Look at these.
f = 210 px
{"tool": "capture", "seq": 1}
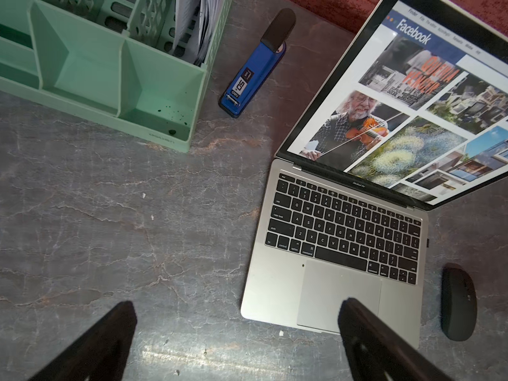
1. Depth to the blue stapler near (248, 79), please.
29 cm
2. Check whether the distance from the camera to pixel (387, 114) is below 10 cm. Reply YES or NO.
NO
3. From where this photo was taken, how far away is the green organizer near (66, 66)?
23 cm
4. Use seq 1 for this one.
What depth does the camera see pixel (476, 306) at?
40 cm
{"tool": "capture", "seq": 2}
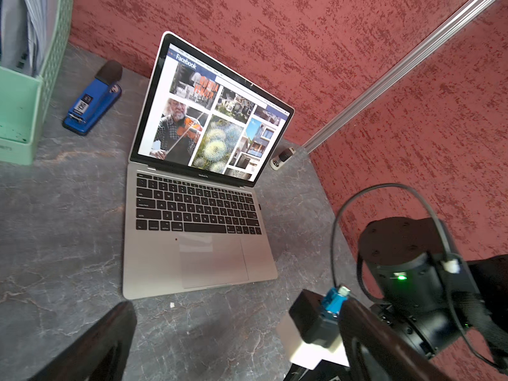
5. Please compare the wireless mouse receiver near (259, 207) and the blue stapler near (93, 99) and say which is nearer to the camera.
the blue stapler
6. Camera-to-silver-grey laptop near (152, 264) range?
31 cm
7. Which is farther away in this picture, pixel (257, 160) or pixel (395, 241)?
pixel (257, 160)
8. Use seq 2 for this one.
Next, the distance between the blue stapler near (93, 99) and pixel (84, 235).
21 cm
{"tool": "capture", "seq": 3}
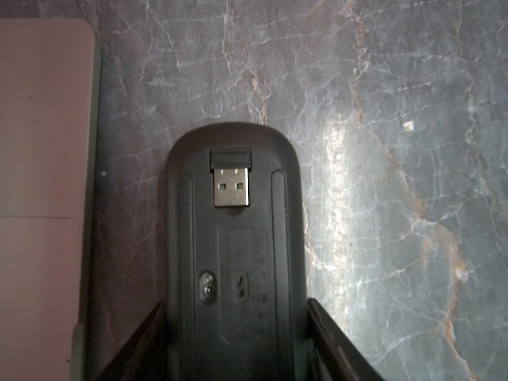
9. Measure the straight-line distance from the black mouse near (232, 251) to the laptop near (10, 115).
11 cm
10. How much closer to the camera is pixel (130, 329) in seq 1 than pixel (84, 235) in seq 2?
19 cm
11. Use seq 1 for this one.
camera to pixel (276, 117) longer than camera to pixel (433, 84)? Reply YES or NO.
YES
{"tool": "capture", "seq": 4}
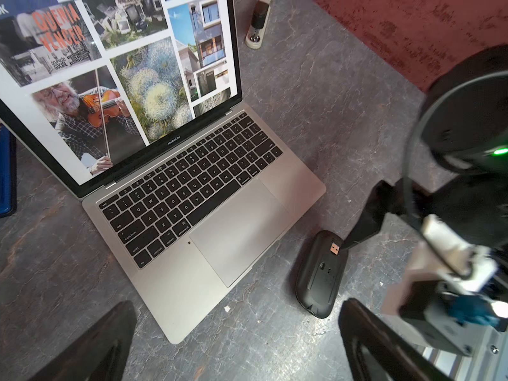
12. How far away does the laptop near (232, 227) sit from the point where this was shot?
31 cm
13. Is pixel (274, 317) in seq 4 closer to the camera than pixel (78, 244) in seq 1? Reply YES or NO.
NO
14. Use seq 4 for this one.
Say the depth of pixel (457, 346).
14 cm
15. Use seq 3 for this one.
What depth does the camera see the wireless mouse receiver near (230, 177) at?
8 cm
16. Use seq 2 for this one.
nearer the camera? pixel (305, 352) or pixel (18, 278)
pixel (305, 352)
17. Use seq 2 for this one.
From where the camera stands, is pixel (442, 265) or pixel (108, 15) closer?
pixel (442, 265)
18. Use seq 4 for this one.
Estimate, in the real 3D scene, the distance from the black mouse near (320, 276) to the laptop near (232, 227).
13 cm
